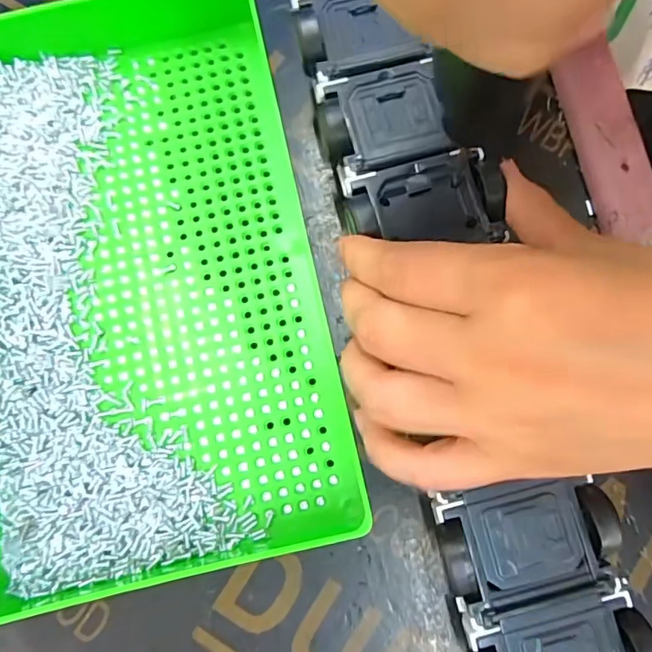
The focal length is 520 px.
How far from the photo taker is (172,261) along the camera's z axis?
9.43 inches

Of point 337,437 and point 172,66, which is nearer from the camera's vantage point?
point 337,437

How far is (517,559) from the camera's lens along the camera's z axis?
0.166 m

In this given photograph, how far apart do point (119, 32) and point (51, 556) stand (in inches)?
9.13

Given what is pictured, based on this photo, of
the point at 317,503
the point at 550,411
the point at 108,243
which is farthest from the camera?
the point at 108,243

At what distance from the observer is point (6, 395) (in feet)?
0.734

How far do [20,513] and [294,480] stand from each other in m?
0.105

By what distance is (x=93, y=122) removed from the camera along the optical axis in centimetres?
25.7

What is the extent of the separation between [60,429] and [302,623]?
0.419 ft

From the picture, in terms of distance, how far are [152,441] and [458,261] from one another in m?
0.147

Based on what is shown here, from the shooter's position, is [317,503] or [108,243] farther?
[108,243]

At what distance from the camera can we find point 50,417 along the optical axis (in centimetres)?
22.4

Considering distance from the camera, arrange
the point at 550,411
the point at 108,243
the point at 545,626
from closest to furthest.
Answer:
1. the point at 550,411
2. the point at 545,626
3. the point at 108,243

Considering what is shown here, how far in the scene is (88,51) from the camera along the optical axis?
26.6cm

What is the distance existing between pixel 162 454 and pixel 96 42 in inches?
7.67

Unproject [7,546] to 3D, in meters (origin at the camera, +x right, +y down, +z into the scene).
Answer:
(-0.121, 0.086, 0.207)

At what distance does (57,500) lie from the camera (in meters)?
0.212

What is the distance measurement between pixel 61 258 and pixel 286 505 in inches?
5.75

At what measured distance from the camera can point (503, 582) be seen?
16.6 centimetres

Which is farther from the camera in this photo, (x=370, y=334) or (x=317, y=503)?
(x=317, y=503)

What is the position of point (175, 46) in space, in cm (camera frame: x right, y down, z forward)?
(-7.0, -13.2, 26.6)

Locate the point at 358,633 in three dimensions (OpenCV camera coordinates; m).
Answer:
(0.014, 0.127, 0.205)

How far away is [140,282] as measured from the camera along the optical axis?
238mm
